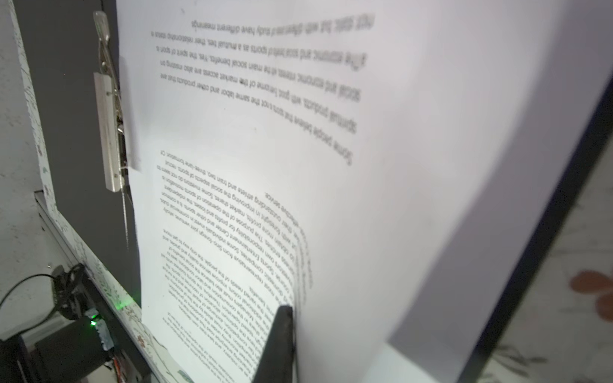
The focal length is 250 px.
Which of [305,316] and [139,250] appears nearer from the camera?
[305,316]

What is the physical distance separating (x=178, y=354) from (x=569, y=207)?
0.850 feet

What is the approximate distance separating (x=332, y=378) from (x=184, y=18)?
142mm

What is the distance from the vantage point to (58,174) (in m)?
0.314

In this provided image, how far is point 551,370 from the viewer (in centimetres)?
7.6

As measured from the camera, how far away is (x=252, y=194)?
4.61 inches

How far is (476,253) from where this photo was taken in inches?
2.93

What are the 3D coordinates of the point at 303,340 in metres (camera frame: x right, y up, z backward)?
(-0.002, -0.065, -0.120)

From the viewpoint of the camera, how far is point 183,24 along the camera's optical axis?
4.37 inches

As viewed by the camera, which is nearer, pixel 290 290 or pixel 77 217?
pixel 290 290

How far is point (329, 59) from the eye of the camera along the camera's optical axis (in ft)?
0.251

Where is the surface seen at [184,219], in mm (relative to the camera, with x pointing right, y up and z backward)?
(-78, -16, -157)

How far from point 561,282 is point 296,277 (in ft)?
0.284

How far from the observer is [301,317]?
118 mm

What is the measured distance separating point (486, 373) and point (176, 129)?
0.165 metres

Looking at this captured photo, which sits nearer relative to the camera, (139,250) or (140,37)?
(140,37)

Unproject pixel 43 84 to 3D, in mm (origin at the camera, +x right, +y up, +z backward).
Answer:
(-297, 114, -265)

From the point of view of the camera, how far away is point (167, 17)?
116 millimetres

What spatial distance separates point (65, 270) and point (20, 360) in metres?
0.232

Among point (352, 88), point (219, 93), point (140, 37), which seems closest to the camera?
point (352, 88)

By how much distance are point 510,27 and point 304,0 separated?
56mm

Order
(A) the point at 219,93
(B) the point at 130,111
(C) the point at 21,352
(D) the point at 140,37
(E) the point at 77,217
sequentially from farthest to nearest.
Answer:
(E) the point at 77,217
(C) the point at 21,352
(B) the point at 130,111
(D) the point at 140,37
(A) the point at 219,93

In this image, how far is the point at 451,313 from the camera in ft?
0.270
